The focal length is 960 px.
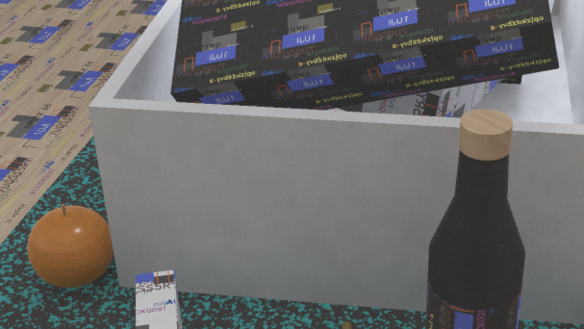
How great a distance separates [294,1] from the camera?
739mm

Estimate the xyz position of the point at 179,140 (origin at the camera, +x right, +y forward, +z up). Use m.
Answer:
(-0.083, 0.709, 0.017)

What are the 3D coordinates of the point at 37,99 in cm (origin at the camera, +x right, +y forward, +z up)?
(-74.6, 283.7, 19.1)

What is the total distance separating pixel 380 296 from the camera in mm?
755

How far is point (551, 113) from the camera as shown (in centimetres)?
100.4

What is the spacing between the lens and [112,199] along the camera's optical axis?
750 millimetres

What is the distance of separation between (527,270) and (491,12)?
197 mm

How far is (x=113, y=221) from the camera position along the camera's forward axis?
762 millimetres

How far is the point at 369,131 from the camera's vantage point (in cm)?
67.5

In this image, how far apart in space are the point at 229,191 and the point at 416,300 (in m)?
0.17

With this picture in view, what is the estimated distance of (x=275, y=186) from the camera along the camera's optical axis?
71.5 cm

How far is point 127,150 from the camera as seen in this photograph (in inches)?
28.44

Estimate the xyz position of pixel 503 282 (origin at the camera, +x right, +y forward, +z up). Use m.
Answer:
(0.128, 0.574, -0.071)

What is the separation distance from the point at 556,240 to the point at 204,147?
268mm

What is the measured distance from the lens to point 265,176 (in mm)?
712

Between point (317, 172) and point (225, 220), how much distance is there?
0.289 ft
